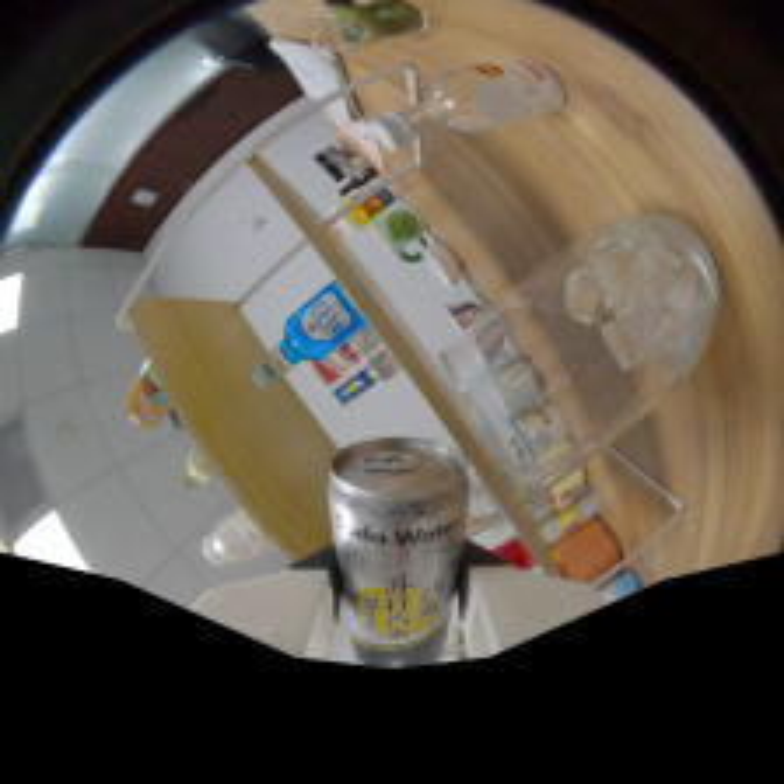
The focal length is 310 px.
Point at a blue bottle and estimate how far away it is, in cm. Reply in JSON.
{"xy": [323, 323], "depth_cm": 18.9}
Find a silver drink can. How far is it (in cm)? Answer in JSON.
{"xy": [397, 509], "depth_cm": 8.8}
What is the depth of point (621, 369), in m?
0.071
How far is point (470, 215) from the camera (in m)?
0.324
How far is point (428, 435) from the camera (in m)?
2.118
